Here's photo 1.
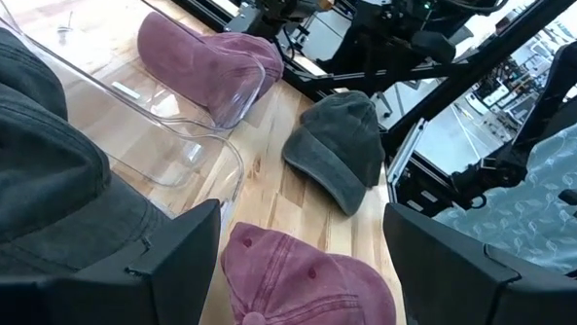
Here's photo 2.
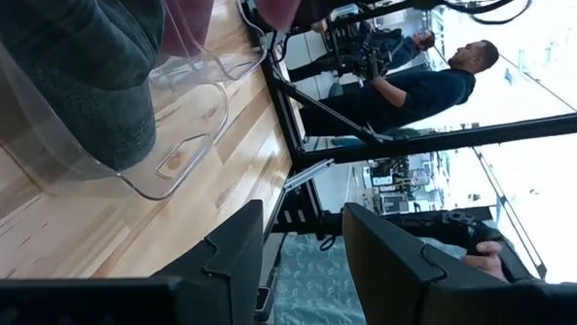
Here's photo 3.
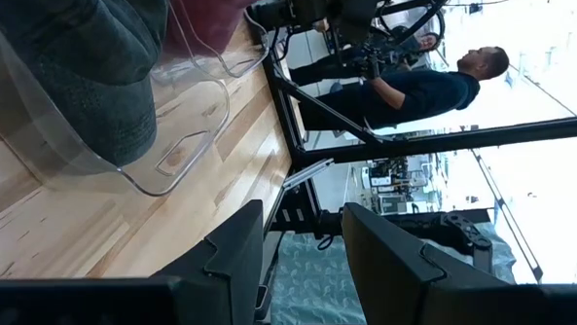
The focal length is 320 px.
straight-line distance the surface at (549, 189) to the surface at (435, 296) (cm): 487.4
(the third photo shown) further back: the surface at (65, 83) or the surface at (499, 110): surface at (499, 110)
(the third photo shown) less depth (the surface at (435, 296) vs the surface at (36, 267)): surface at (435, 296)
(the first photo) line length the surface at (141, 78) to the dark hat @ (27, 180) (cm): 26.4
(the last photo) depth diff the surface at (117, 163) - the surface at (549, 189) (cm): -351.1
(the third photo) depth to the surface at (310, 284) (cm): 271.4
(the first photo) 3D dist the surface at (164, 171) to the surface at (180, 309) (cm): 28.7
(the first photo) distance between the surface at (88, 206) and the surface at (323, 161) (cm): 39.3
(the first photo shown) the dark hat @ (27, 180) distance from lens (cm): 17.3
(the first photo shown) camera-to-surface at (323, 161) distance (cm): 53.6
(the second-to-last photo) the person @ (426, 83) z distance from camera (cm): 188.9
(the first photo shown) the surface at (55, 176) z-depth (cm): 18.2
